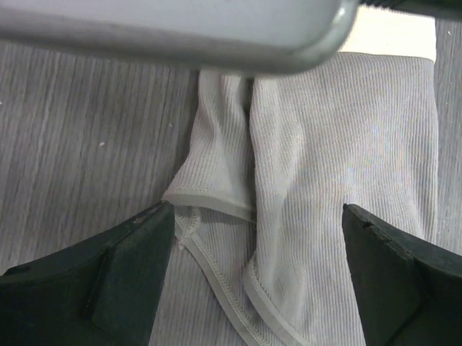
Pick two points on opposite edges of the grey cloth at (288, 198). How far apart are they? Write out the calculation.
True span ~ 16.6 cm
Edges: (164, 197), (436, 200)
Span in the image = sqrt((436 - 164)**2 + (200 - 197)**2) = 272 px
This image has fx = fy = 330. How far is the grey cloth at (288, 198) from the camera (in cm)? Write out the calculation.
Distance from the camera = focal length * true span / span in the image = 330 * 16.6 / 272 = 20.1 cm
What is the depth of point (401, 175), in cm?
20.7
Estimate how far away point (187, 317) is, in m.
0.175
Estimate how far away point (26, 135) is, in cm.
16.1
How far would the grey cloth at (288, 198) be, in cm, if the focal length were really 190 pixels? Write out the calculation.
Distance from the camera = focal length * true span / span in the image = 190 * 16.6 / 272 = 11.6 cm
